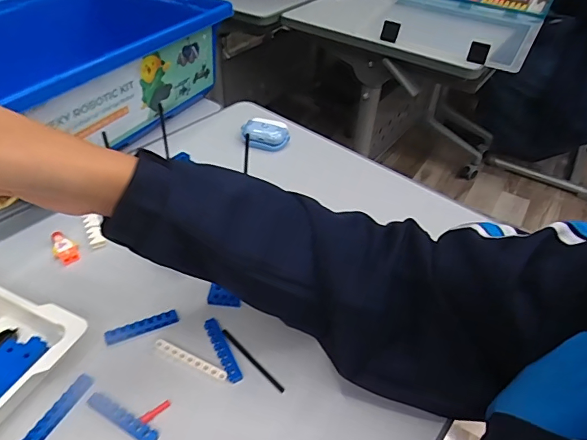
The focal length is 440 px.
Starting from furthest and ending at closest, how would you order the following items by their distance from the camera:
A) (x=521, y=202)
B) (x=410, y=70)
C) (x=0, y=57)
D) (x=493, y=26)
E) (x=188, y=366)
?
1. (x=521, y=202)
2. (x=493, y=26)
3. (x=410, y=70)
4. (x=0, y=57)
5. (x=188, y=366)

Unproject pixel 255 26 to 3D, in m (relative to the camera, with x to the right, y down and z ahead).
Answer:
(-0.097, -0.502, 1.130)

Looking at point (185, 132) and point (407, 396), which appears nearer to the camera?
point (407, 396)

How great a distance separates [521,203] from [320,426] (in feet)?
4.955

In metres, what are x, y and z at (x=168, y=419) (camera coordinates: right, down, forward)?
(-0.097, 0.155, 0.338)

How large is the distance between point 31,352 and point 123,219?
0.564 feet

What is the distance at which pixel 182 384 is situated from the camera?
1.172ft

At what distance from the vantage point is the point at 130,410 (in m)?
0.341

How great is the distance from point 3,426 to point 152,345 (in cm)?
11.7

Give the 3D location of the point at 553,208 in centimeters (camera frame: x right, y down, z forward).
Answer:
(95.4, -4.2, 159.4)

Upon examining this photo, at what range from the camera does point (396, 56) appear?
964mm

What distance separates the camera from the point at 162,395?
0.351 m

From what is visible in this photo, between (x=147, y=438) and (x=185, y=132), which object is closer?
(x=147, y=438)

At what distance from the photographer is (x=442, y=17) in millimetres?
1105

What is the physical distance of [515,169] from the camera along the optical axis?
172.6cm

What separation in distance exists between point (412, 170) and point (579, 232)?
62.76 inches

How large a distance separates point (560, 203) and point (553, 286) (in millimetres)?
1566

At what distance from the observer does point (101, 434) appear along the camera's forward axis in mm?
330

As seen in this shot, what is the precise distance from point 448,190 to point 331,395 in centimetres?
146.8

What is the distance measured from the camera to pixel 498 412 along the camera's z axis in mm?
283

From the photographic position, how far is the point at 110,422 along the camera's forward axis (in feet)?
1.097

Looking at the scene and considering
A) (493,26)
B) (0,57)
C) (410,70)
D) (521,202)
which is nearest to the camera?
(0,57)

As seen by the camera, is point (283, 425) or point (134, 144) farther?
point (134, 144)
